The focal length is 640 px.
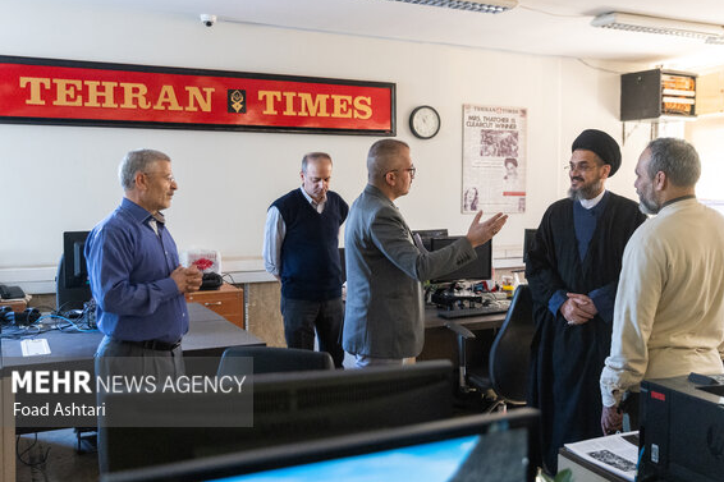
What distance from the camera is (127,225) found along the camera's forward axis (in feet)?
7.62

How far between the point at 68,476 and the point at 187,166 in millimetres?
2498

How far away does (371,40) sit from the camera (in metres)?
5.72

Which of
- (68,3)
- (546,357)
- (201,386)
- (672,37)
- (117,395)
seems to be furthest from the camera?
(672,37)

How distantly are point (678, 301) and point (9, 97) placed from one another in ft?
14.5

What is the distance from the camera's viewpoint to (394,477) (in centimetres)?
75

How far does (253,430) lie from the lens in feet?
3.02

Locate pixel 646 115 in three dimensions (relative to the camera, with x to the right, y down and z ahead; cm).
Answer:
(297, -131, 671)

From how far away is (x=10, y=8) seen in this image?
14.8 ft

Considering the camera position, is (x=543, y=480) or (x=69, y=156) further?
(x=69, y=156)

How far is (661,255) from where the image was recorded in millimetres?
1889

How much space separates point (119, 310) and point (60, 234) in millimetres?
2840

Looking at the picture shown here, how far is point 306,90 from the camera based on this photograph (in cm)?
545

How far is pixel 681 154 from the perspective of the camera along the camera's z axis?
196 centimetres

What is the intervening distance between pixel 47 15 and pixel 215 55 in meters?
1.21

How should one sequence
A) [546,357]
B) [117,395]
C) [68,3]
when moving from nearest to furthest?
[117,395], [546,357], [68,3]

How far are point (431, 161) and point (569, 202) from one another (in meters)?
3.34

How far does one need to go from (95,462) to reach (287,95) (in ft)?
10.3

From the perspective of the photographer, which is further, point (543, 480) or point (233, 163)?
point (233, 163)

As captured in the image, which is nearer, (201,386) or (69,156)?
(201,386)

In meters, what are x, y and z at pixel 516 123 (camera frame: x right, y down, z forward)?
(1.54, -1.17, 6.41)

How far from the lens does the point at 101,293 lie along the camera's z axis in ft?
7.42

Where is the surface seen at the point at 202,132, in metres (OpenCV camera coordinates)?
(-1.27, -0.87, 5.15)
